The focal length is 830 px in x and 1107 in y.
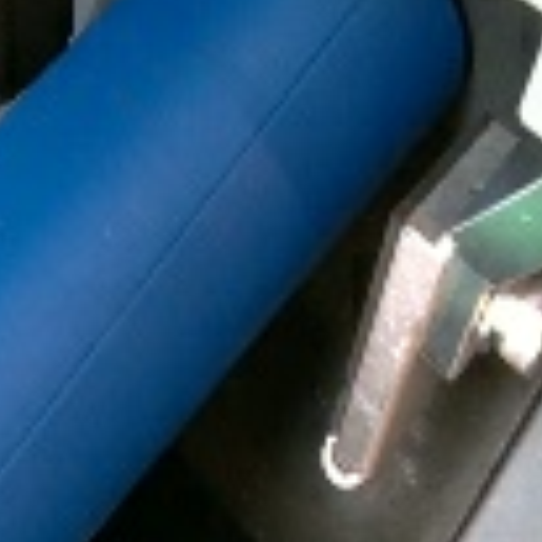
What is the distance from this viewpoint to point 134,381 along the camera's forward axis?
0.12 metres

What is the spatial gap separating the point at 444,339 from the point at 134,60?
0.06 m

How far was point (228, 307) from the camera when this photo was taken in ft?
0.41

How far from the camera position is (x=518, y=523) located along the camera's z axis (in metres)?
0.16

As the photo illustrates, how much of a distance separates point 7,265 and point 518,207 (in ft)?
0.22

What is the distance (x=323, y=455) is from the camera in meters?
0.17

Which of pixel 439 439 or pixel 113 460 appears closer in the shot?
pixel 113 460

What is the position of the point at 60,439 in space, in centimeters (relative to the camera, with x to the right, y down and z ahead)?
(-2.9, 1.7, 11.1)

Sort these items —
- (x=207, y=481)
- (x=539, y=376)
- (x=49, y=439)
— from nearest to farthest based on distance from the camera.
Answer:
(x=49, y=439), (x=539, y=376), (x=207, y=481)

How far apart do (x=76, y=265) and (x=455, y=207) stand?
0.05m

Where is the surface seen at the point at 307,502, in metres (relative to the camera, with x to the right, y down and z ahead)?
(0.007, 0.036, 0.172)

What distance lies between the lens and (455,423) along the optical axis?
162 mm

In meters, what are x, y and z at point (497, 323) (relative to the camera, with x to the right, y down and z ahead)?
(0.030, 0.006, 0.120)

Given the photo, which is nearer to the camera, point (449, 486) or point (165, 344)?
point (165, 344)

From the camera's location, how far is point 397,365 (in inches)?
4.98

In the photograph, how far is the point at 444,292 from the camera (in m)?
0.12

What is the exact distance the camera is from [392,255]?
0.12 metres

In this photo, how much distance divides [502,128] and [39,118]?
0.07 metres

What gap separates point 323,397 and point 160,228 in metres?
0.06

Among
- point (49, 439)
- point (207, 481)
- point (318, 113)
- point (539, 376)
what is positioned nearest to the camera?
point (49, 439)

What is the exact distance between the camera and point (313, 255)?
0.14 meters

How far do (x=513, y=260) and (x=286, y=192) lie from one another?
3.4cm
